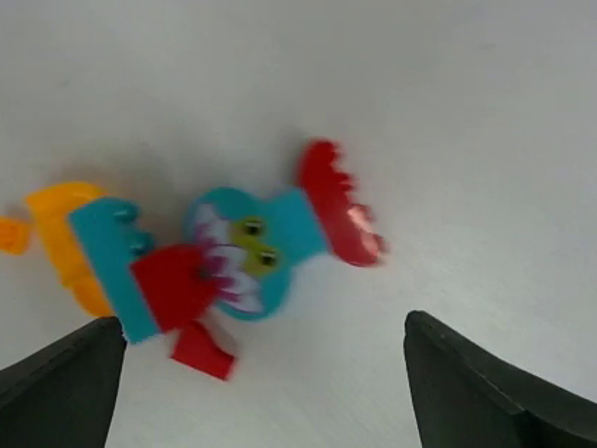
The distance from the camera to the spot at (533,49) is 287mm.
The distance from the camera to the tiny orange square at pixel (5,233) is 278mm.
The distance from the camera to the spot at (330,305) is 288mm.
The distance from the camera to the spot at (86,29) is 286mm.
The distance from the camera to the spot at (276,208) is 257mm.
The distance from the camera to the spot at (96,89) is 286mm.
